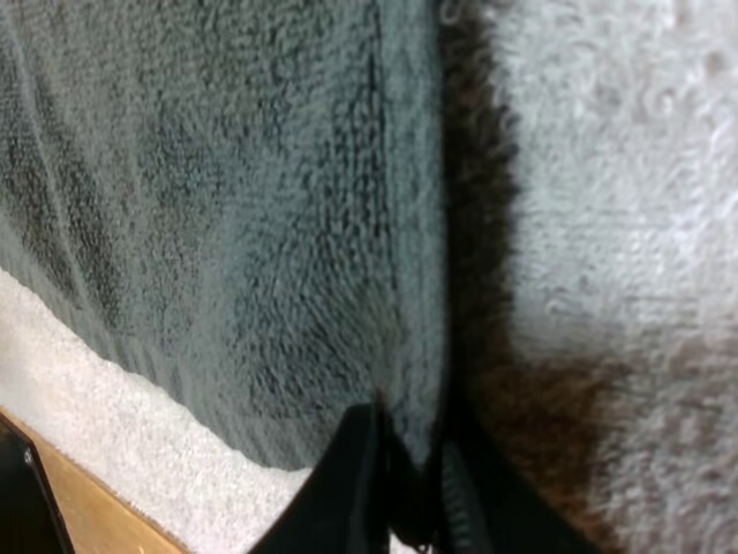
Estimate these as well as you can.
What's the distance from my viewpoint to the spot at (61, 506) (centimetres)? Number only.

39.7

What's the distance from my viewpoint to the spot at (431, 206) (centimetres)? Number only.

10.1

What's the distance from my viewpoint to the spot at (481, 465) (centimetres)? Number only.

8.5

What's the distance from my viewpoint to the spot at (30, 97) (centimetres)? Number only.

19.1

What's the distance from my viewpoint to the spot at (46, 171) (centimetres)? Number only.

20.3

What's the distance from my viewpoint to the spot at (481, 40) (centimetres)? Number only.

8.8

